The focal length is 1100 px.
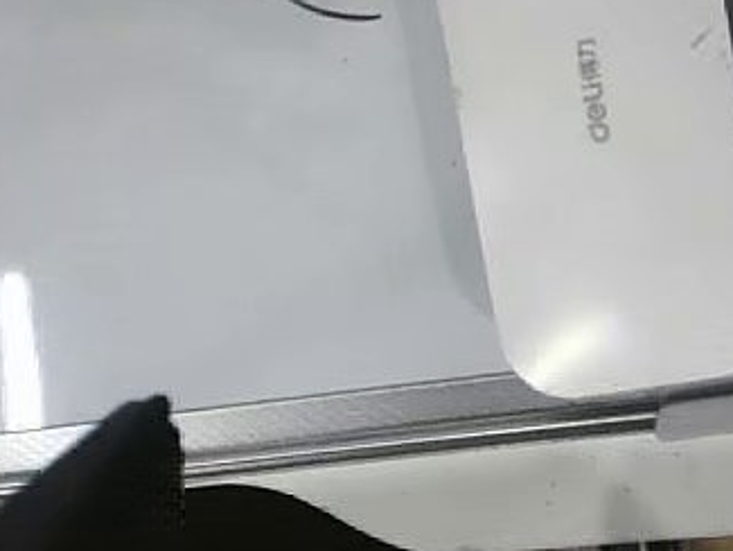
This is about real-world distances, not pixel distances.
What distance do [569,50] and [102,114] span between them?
0.131 m

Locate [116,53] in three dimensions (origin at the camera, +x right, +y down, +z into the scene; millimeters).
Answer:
(-65, -58, 296)

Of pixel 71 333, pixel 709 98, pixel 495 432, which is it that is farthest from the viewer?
pixel 71 333

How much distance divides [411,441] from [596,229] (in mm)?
77

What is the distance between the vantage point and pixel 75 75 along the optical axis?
30.0 centimetres

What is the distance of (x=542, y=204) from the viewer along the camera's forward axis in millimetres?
234

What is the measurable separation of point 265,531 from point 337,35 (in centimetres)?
16.2

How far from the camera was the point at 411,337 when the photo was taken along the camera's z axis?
277mm

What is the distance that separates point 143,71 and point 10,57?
0.125ft

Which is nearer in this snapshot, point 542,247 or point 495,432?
point 542,247

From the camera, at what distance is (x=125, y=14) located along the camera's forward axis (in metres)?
0.295

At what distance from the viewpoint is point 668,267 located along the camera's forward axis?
0.752 feet

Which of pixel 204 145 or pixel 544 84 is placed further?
pixel 204 145

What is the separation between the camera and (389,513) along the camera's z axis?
0.960 ft

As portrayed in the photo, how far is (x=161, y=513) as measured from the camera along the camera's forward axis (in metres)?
0.117

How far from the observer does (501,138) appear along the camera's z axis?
0.236 meters

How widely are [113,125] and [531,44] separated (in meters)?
0.120

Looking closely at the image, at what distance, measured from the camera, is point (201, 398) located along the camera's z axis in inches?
11.58

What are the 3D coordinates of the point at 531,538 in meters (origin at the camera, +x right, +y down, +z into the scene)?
(0.042, 0.067, 0.283)

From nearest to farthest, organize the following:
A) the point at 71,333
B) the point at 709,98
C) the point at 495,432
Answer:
the point at 709,98, the point at 495,432, the point at 71,333

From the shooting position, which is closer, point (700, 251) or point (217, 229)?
point (700, 251)

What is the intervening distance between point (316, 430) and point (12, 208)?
102 mm

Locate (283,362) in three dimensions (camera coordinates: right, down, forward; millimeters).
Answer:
(-21, 22, 288)
